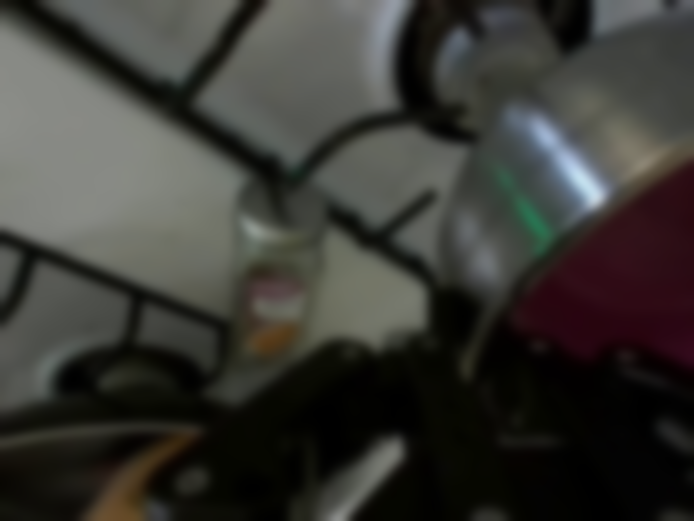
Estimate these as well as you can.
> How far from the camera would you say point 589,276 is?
203 mm
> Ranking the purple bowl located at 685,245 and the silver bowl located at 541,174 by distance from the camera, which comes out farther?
The purple bowl
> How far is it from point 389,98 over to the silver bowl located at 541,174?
167 mm
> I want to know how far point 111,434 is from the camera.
348 mm
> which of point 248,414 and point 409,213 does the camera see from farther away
Point 409,213
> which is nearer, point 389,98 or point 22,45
Point 22,45
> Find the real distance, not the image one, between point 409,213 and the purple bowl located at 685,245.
117 mm
